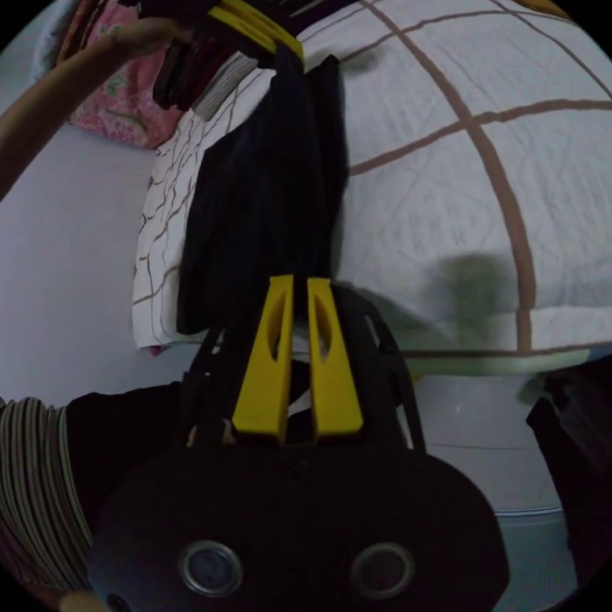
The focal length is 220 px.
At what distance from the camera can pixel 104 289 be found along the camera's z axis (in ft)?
2.565

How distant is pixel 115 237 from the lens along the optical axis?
32.53 inches

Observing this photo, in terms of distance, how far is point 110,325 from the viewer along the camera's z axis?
0.790 m

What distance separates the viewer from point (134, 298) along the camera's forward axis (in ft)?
2.926

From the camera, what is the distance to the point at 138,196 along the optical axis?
3.014ft

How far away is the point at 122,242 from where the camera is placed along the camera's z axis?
2.817 ft

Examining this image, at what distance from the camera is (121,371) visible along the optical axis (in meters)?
0.801

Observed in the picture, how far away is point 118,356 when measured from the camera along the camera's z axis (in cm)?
80.2

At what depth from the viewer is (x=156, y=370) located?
37.43 inches
